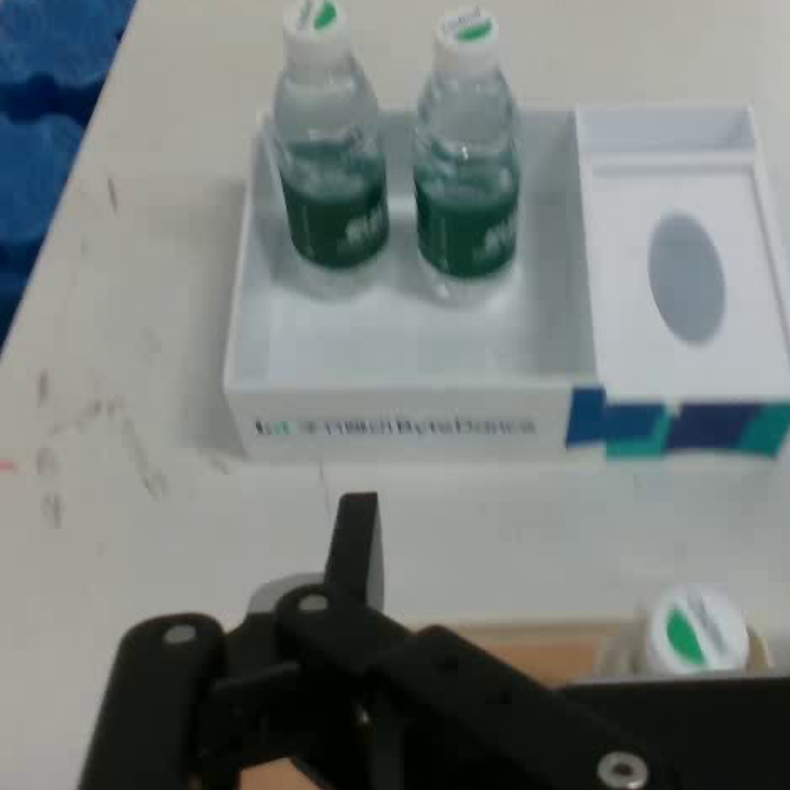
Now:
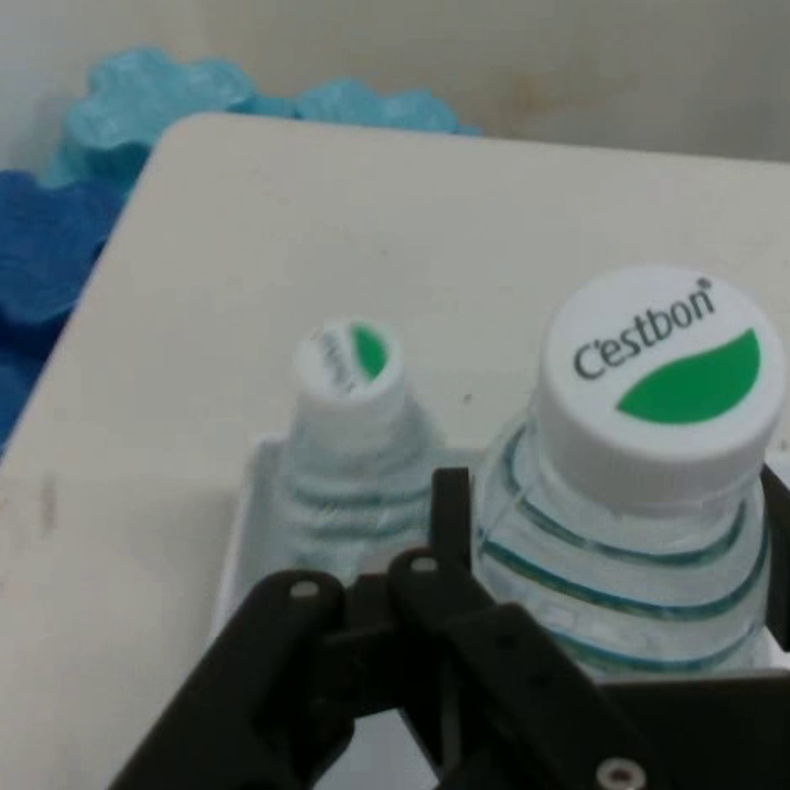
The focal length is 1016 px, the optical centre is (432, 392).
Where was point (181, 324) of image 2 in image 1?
[192, 78]
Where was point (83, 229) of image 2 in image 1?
[105, 20]
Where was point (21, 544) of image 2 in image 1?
[99, 219]
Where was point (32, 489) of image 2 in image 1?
[101, 186]
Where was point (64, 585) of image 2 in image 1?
[133, 241]
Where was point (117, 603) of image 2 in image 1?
[171, 251]
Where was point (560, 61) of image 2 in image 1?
out of view
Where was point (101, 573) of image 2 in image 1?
[158, 234]
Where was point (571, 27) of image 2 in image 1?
out of view
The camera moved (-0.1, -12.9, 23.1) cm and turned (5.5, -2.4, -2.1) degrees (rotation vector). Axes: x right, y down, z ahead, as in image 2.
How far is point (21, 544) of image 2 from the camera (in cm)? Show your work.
In image 1: (99, 219)
Lens distortion: small
Without the rotation = (99, 219) rotated by (-5.5, 2.4, 2.1) degrees = (154, 309)
Shift in y = 309 - 544 = -235 px
Pixels from centre = 309 - 392 = -83 px
Depth = (focal length * move down - pixels from centre * move ahead) / shift = (1016 * (-12.9) - (-83) * 23.1) / (-235) = (-13106.4 - (-1917.3)) / (-235) = -11189.1 / (-235) = 47.6 cm
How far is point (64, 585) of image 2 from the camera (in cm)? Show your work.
In image 1: (133, 241)
Lens distortion: small
Without the rotation = (133, 241) rotated by (-5.5, 2.4, 2.1) degrees = (185, 331)
Shift in y = 331 - 585 = -254 px
Pixels from centre = 331 - 392 = -61 px
Depth = (focal length * move down - pixels from centre * move ahead) / shift = (1016 * (-12.9) - (-61) * 23.1) / (-254) = (-13106.4 - (-1409.1)) / (-254) = -11697.3 / (-254) = 46.1 cm
